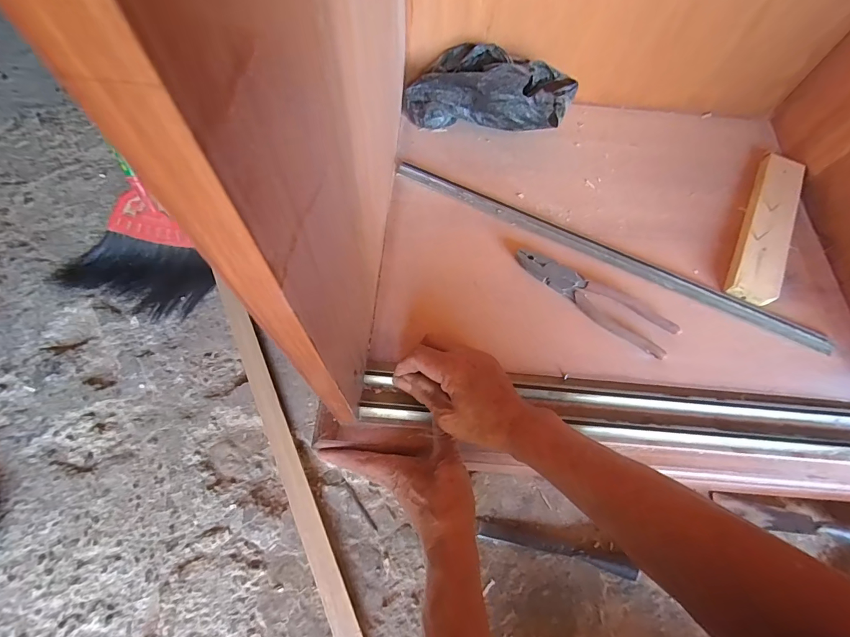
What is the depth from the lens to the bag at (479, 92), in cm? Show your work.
Edge pixels: (403, 90), (576, 92)
True span across the view ≈ 23.8 cm
Span in the image = √((576 - 403)² + (92 - 90)²) = 173 px
Focal length ≈ 400 px
Depth = focal length · true span / span in the image = 400 · 23.8 / 173 = 55.0 cm
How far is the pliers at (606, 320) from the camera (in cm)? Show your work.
Edge pixels: (524, 250), (671, 333)
True span across the view ≈ 19.7 cm
Span in the image = √((671 - 524)² + (333 - 250)²) = 169 px
Depth = focal length · true span / span in the image = 400 · 19.7 / 169 = 46.6 cm
